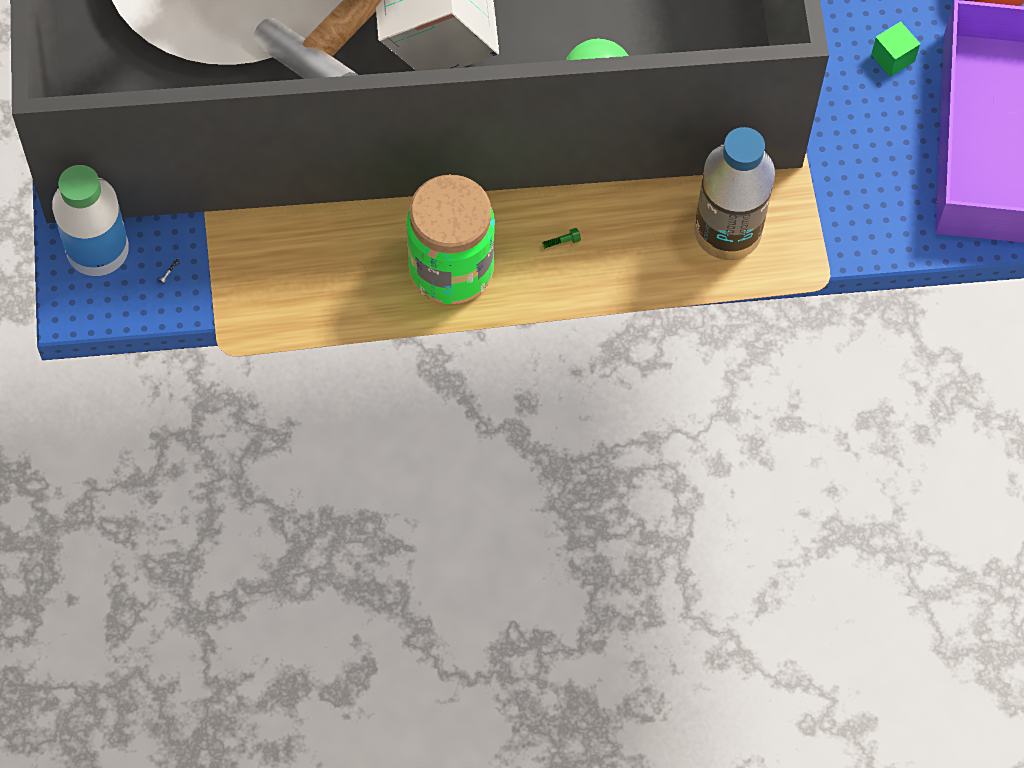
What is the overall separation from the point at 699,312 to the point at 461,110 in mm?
1126

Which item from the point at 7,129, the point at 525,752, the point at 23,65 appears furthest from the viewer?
the point at 7,129

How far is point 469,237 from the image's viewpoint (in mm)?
1928

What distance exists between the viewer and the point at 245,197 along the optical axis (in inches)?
79.96

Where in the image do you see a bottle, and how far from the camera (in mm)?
[734, 196], 1946 mm

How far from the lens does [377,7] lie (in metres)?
2.04

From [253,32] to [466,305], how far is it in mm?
297

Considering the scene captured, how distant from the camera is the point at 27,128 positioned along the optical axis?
6.251 ft

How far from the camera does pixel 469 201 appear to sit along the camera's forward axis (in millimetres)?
1940

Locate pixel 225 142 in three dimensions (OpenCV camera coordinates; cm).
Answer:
(-21.5, -18.2, 195.0)

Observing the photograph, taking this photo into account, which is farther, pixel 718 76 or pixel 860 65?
pixel 860 65

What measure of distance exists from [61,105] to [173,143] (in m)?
0.10

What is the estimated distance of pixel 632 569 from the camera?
289.7 centimetres

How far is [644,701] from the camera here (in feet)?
9.30

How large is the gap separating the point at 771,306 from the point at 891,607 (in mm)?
389

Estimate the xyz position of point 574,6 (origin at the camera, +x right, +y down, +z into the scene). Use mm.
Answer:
(51, -309, 2126)

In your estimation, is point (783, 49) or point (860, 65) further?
point (860, 65)

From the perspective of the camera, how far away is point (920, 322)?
3.03 m
